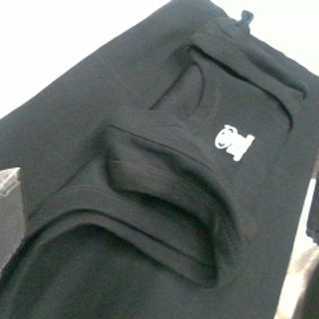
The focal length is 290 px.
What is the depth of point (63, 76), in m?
0.227
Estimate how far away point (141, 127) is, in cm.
17.4
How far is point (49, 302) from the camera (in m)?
0.151
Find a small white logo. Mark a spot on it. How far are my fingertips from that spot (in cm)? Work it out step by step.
Where the fingertips would meet: at (165, 178), depth: about 11.4 cm
Small white logo: at (236, 141), depth: about 22.2 cm
Forward = object depth - fingertip depth = 22.2 - 11.4 = 10.8 cm
Right of the fingertips: about 6.3 cm
Down from the fingertips: about -2.1 cm
Total distance = sqrt(forward^2 + right^2 + down^2) = sqrt(10.8^2 + 6.3^2 + (-2.1)^2) = 12.7 cm
